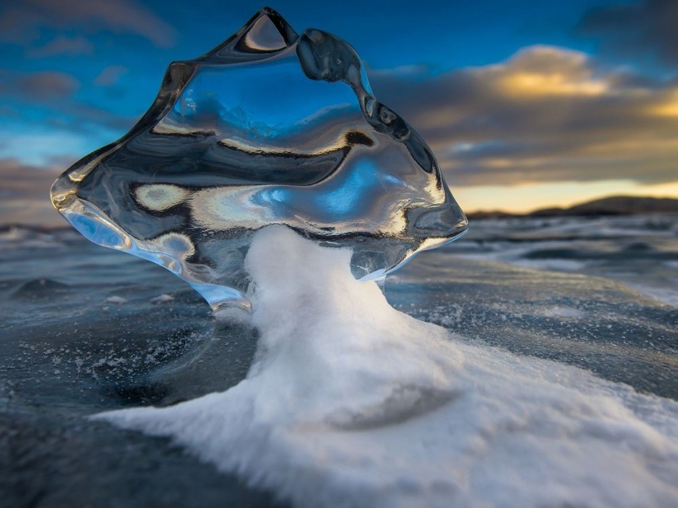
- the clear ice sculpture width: 290 mm
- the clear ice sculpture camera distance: 433 mm
